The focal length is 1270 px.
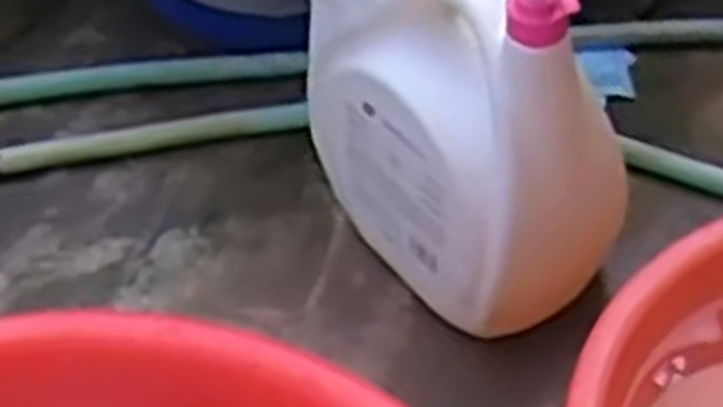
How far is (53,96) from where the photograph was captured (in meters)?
1.071

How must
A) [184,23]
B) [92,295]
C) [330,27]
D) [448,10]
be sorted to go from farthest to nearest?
1. [184,23]
2. [92,295]
3. [330,27]
4. [448,10]

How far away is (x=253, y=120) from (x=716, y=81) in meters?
0.381

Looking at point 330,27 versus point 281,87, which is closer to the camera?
point 330,27

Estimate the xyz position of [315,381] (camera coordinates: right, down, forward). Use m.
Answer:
(-0.024, 0.094, 0.675)

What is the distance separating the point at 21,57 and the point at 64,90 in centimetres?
9.4

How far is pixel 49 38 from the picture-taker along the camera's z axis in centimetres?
113.7

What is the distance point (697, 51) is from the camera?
41.40 inches

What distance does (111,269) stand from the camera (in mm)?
978

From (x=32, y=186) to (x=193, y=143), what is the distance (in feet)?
0.430

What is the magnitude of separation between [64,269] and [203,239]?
106 millimetres

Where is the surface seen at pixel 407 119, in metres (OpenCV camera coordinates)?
(0.030, -0.054, 0.825)

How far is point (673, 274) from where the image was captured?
772 millimetres

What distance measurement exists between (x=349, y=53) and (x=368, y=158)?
3.00 inches

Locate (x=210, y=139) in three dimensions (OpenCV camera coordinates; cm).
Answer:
(-12.2, -5.2, 104.9)

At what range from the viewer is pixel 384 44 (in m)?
0.819

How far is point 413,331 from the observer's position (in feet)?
3.034

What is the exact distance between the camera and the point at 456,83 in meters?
0.779

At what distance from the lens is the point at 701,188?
0.964 m

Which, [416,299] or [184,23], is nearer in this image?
[416,299]

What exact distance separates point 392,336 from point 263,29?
0.318 metres

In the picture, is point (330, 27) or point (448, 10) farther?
point (330, 27)

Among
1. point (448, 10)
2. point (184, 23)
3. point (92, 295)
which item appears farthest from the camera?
point (184, 23)
